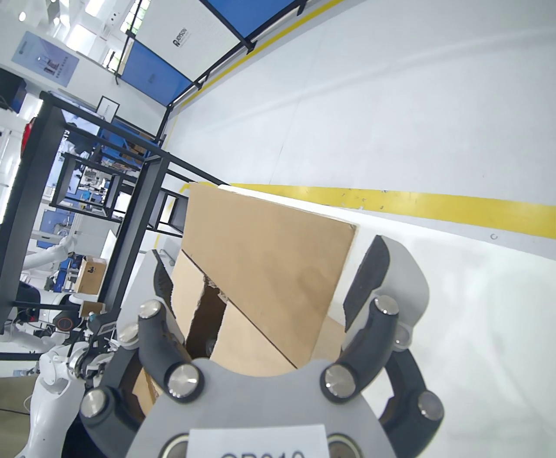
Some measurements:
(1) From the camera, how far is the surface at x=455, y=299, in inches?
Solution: 8.8 inches
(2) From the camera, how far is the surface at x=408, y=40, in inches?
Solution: 41.8 inches
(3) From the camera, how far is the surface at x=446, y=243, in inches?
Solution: 9.5 inches
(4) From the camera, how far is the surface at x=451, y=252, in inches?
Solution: 9.3 inches
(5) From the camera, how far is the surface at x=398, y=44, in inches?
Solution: 43.1 inches
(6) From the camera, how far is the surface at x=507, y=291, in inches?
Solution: 7.6 inches
